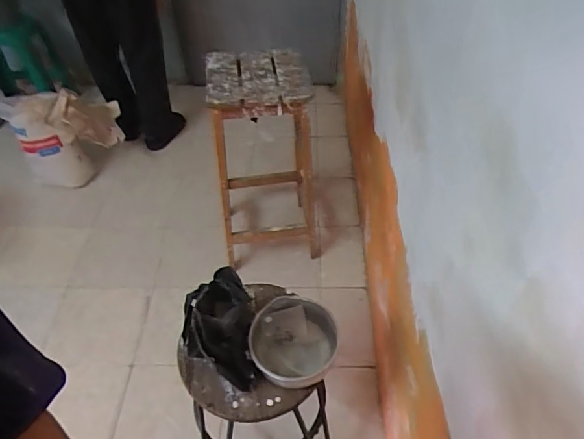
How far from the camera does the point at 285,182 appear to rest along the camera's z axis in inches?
78.37

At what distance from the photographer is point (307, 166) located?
1.79 meters

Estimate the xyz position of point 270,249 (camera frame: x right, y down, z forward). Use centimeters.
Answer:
(-8.3, 11.6, 183.9)

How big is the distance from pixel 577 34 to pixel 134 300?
4.889ft

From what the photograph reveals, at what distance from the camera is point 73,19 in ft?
7.22

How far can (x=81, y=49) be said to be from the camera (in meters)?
2.30

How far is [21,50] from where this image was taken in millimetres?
2478

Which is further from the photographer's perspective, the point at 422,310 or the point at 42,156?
the point at 42,156

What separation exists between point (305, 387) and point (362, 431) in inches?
20.34

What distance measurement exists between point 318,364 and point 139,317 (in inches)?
33.72

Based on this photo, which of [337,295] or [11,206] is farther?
[11,206]

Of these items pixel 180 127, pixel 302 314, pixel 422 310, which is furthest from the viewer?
pixel 180 127

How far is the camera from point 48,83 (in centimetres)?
257.3

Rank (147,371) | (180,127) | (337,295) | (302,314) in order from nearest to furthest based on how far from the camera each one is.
(302,314)
(147,371)
(337,295)
(180,127)

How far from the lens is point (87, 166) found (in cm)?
205.0

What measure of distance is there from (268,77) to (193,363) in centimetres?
83.9

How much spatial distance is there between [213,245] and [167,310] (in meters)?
0.30

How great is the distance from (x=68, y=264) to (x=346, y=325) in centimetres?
112.3

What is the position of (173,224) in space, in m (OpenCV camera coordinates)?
(-0.470, 0.019, 1.862)

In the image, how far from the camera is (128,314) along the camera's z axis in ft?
5.37

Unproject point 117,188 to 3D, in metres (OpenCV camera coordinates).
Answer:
(-0.793, -0.140, 2.126)

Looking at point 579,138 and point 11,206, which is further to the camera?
point 11,206

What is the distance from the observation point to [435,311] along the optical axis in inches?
33.19
